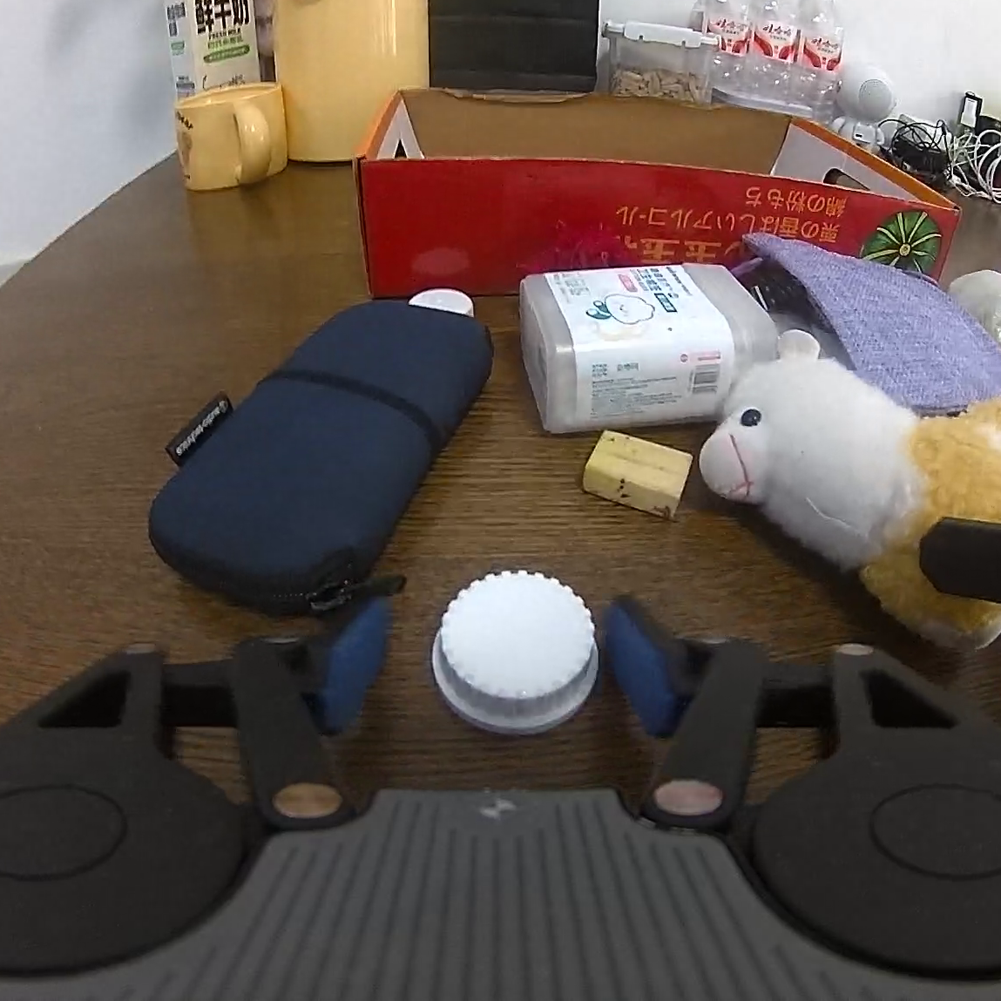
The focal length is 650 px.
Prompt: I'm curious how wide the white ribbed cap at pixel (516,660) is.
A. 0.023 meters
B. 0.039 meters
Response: B

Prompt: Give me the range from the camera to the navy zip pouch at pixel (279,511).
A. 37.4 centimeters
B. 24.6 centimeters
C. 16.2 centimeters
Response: C

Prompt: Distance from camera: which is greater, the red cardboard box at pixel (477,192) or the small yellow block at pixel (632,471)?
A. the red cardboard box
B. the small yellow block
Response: A

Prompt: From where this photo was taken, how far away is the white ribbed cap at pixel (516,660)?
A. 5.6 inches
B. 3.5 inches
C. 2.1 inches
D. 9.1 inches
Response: A

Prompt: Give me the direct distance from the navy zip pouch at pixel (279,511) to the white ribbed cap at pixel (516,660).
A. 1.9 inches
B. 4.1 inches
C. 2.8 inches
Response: C

